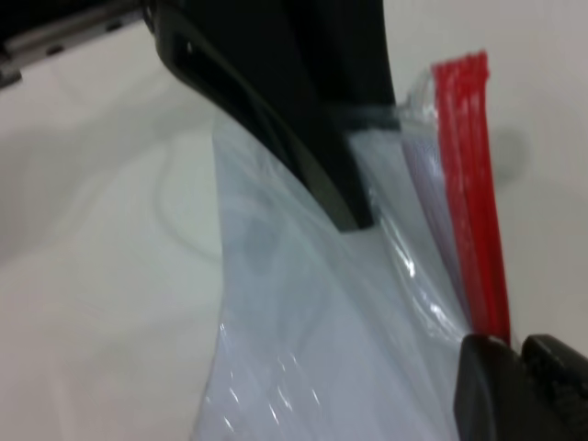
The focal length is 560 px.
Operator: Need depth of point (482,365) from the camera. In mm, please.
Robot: 109 millimetres.
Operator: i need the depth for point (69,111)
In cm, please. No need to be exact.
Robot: 45 centimetres.
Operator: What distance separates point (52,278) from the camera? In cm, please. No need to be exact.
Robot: 39 centimetres.
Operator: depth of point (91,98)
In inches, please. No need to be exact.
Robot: 18 inches.
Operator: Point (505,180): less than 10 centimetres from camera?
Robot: No.
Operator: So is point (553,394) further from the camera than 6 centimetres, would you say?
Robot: Yes.
